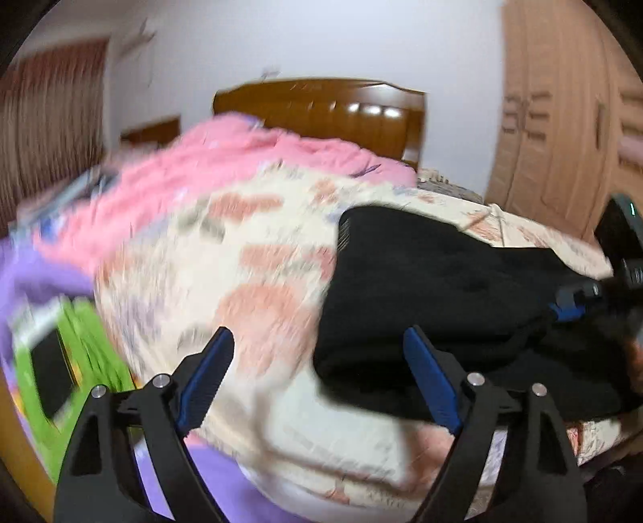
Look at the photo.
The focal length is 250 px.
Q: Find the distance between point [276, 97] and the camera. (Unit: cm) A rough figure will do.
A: ~163 cm
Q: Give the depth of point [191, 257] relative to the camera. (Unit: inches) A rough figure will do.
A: ~10 in
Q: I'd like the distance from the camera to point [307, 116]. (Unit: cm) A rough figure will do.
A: ~161 cm
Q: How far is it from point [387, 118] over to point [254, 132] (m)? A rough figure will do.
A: ~0.91 m
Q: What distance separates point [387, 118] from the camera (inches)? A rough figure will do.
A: ~58 in
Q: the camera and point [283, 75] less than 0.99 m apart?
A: no
